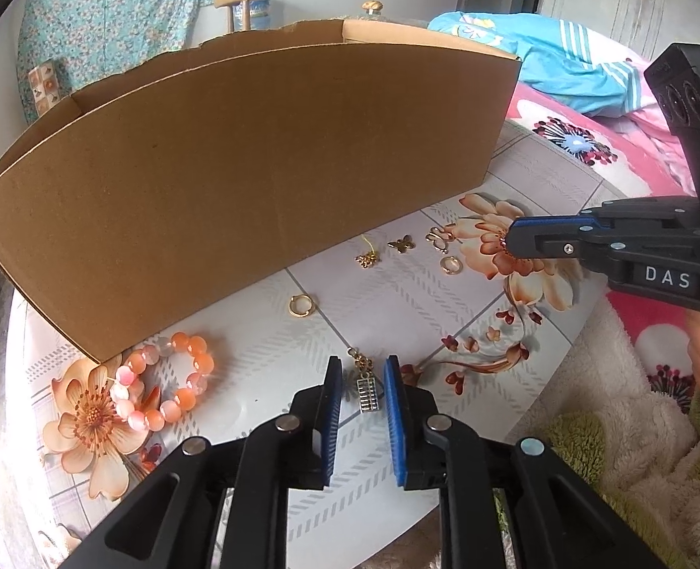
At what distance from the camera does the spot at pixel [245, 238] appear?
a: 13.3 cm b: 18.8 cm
a
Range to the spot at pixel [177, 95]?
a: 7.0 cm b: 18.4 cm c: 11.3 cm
a
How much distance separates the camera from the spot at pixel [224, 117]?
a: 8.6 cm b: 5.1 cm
a
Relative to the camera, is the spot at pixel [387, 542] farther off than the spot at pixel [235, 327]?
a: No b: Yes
a
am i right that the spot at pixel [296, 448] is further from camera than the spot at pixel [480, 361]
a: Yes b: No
b
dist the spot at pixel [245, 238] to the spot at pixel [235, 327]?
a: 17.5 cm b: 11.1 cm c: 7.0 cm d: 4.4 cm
d
